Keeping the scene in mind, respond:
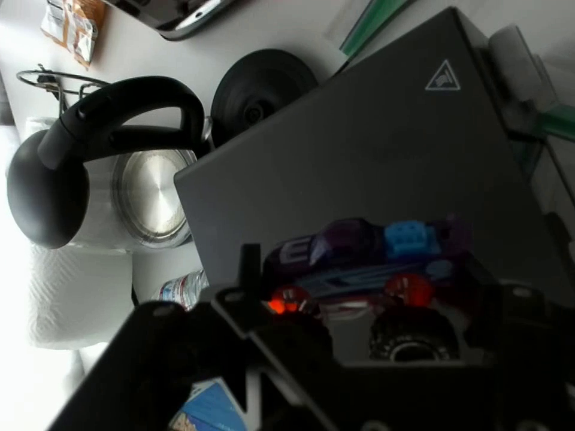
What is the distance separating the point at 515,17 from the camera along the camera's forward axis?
1.263 feet

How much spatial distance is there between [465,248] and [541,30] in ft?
1.071

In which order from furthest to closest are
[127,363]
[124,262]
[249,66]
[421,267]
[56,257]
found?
[124,262] → [56,257] → [249,66] → [421,267] → [127,363]

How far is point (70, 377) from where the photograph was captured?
2.283 feet

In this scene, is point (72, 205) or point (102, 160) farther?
point (102, 160)

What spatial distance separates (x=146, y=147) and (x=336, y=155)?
26.7 cm

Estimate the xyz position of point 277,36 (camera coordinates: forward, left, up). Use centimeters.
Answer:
(48.1, 1.1, 19.5)

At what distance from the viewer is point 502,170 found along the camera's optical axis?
0.700 feet

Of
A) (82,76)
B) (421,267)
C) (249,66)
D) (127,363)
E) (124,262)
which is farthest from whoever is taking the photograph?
(82,76)

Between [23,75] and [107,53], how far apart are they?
0.664ft

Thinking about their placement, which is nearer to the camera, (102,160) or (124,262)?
(102,160)

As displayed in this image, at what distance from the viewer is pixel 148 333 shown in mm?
104

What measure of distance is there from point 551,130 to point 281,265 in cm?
33.6

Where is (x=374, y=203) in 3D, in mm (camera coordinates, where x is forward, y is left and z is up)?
(243, -47, 7)

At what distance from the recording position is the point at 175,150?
517 millimetres

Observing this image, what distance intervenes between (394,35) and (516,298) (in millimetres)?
362

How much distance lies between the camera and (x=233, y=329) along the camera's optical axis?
0.354ft

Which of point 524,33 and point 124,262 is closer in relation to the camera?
point 524,33

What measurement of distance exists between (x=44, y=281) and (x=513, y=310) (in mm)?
545

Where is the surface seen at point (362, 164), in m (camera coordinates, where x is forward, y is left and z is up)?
(0.245, -0.041, 0.028)

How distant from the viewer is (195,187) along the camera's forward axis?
0.299m

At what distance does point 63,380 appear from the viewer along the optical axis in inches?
27.15

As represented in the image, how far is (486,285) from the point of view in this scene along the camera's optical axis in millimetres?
132
